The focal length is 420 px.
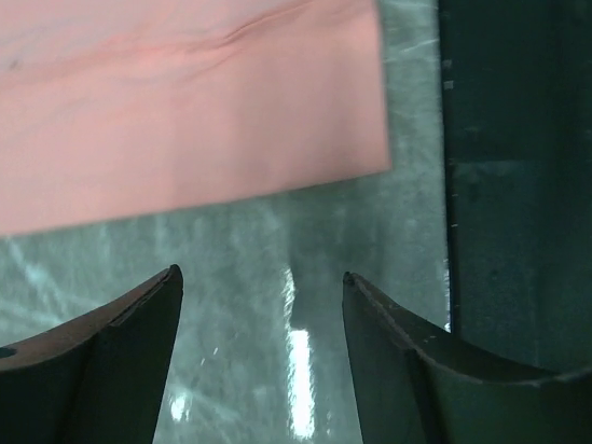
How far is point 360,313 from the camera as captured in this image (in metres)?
0.121

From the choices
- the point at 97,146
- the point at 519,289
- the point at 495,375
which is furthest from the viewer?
the point at 97,146

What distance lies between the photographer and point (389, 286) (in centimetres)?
22.7

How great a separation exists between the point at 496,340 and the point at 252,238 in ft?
0.454

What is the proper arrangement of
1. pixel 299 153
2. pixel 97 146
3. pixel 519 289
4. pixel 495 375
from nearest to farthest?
1. pixel 495 375
2. pixel 519 289
3. pixel 299 153
4. pixel 97 146

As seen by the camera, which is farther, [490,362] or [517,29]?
[517,29]

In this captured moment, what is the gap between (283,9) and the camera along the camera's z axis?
9.75 inches

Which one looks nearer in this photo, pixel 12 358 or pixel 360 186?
pixel 12 358

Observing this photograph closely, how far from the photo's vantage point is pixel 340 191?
9.27 inches

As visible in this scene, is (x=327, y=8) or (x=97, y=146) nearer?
(x=327, y=8)

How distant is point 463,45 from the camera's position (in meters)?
0.225

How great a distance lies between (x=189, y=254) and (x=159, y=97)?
0.101 metres

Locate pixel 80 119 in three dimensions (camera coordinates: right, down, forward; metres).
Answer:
(-0.142, -0.068, 0.272)

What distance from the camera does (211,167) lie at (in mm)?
252

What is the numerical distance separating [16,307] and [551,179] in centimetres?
33.1

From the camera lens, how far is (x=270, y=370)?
0.780 feet

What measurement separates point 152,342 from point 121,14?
0.792 ft

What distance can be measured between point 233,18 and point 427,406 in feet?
0.814

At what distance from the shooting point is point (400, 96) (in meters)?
0.232

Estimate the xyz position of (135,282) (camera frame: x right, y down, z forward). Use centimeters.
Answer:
(-10.0, 3.8, 25.8)

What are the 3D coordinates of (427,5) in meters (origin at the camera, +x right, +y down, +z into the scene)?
(0.071, -0.117, 0.232)

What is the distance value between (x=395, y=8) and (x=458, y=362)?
21.6 centimetres

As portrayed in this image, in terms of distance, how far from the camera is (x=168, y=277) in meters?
0.135
